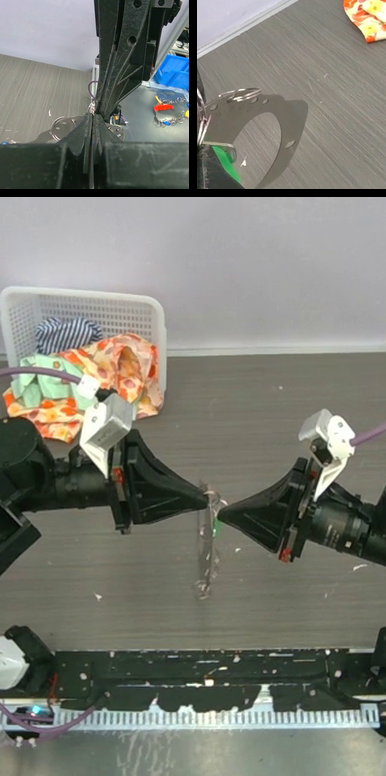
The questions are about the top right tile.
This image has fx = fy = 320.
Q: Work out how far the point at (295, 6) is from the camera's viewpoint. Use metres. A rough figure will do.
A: The depth is 0.84 metres.
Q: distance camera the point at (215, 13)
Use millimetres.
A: I'd say 831 millimetres.
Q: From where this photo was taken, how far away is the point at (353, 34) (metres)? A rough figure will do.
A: The camera is 0.75 metres from the point at (353, 34).
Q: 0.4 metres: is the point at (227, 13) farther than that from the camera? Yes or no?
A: yes
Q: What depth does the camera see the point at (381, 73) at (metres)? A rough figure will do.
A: 0.67 metres or so.
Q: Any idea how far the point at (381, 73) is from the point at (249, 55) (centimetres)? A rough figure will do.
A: The distance is about 28 centimetres.
